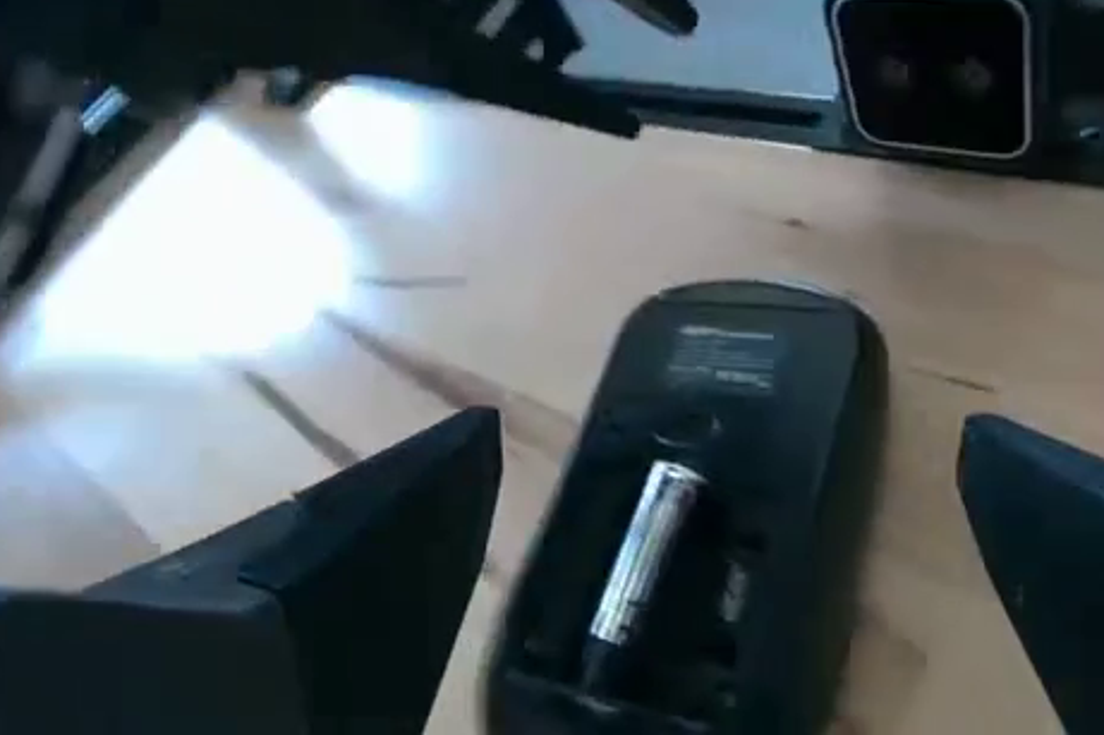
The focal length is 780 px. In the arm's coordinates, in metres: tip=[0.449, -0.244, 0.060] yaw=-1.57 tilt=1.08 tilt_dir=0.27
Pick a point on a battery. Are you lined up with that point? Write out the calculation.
Battery: at (645, 556)
Spot straight below the gripper: (814, 532)
Error right in the image ≈ -0.028 m
Error up in the image ≈ -0.003 m
Image right, in the arm's axes = (cos(yaw), sin(yaw)) = (cos(-1.57), sin(-1.57)) = (0.001, -1.000)
Image up, in the arm's axes = (-sin(yaw), cos(yaw)) = (1.000, 0.001)
Move = error right × image right + error up × image up = -0.028 × (0.001, -1.000) + (-0.003) × (1.000, 0.001) = (-0.003, 0.028) m
New position = tip + move = (0.449, -0.244) + (-0.003, 0.028) = (0.446, -0.216) m
Length of the move = √((-0.003)² + 0.028²) = 0.028 m
Lined up (within 0.02 m)? 0.028 ≥ 0.02, so no
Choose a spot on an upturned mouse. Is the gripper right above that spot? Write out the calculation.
Upturned mouse: at (707, 501)
Spot straight below the gripper: (814, 532)
Error right in the image ≈ -0.018 m
Error up in the image ≈ 0.008 m
Image right, in the arm's axes = (cos(yaw), sin(yaw)) = (cos(-1.57), sin(-1.57)) = (0.001, -1.000)
Image up, in the arm's axes = (-sin(yaw), cos(yaw)) = (1.000, 0.001)
Move = error right × image right + error up × image up = -0.018 × (0.001, -1.000) + 0.008 × (1.000, 0.001) = (0.008, 0.018) m
New position = tip + move = (0.449, -0.244) + (0.008, 0.018) = (0.457, -0.226) m
Length of the move = √(0.008² + 0.018²) = 0.01970 m
Lined up (within 0.02 m)? 0.01970 < 0.02, so yes
